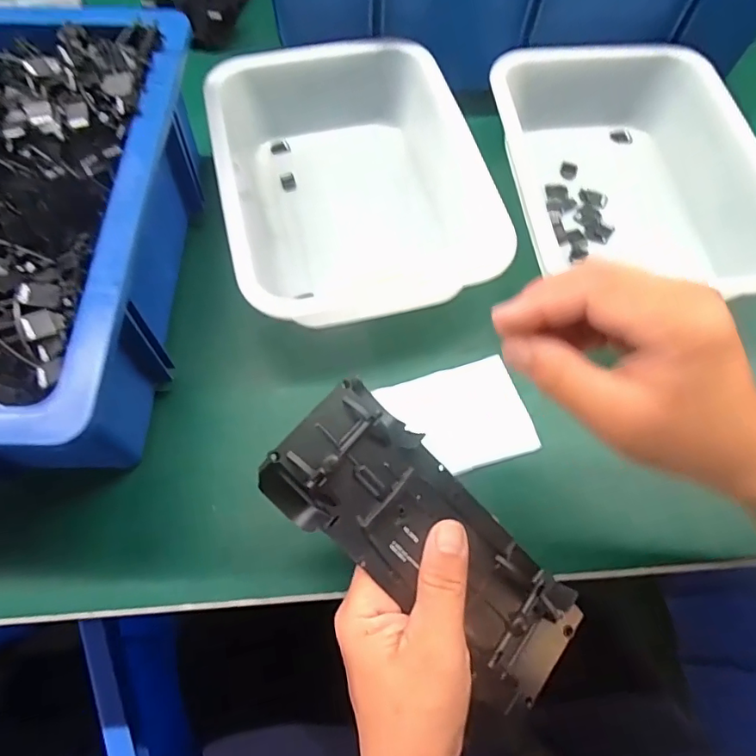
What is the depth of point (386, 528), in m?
0.25
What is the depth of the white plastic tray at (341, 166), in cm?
40.1
